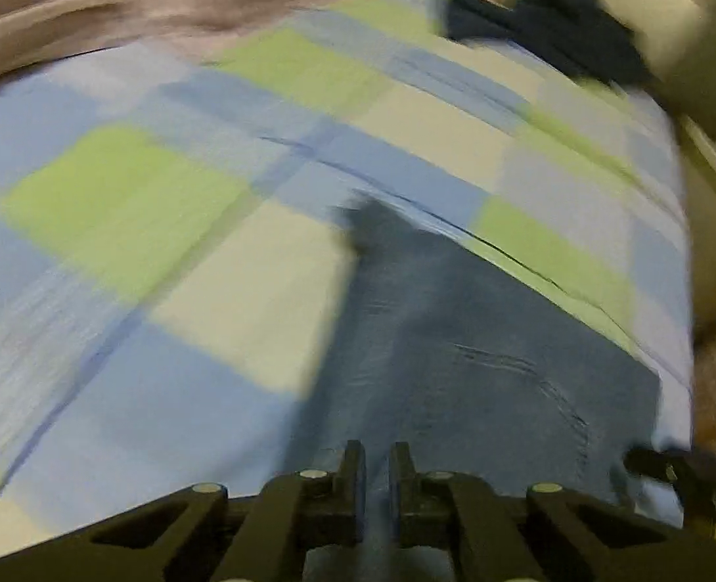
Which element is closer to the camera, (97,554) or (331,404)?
(97,554)

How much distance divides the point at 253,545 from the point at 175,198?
338 millimetres

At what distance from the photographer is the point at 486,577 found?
5.9 cm

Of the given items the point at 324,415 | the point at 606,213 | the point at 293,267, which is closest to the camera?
the point at 324,415

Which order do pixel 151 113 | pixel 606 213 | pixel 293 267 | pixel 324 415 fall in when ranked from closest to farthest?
pixel 324 415 < pixel 293 267 < pixel 151 113 < pixel 606 213

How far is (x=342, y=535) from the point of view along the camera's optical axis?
9.2 centimetres

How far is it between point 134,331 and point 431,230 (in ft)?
0.810

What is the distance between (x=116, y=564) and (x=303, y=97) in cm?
49.1

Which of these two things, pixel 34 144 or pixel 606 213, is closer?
pixel 34 144

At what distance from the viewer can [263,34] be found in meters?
0.548

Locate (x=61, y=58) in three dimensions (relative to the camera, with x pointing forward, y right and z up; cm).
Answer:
(42.8, -32.9, 26.6)

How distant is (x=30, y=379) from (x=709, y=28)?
1.228 meters

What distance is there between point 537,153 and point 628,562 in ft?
1.772

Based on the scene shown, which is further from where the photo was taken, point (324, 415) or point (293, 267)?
point (293, 267)

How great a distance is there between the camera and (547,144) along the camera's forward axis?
0.548 meters

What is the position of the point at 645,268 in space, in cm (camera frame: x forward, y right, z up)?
(45.4, 30.1, 3.1)

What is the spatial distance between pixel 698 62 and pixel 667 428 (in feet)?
2.945

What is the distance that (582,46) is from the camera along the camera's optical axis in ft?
2.372

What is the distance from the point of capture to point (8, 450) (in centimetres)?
21.9

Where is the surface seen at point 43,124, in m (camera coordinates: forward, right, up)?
(0.372, -0.294, 0.163)

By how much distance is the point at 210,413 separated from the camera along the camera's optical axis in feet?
0.886

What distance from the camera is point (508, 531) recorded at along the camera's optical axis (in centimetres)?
7.3

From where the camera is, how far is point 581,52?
2.378 feet
